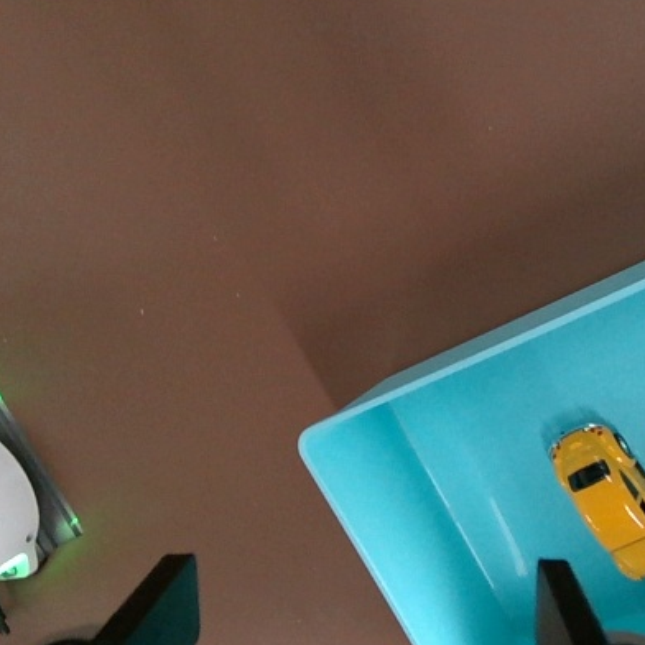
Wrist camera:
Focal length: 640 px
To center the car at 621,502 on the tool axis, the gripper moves 13.5 centimeters to the right and 5.6 centimeters down.
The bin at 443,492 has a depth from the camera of 45.3 centimeters.
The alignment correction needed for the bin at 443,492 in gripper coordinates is 3.5 centimeters to the right and 7.7 centimeters down.
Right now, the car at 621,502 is 25.0 centimeters from the gripper tips.
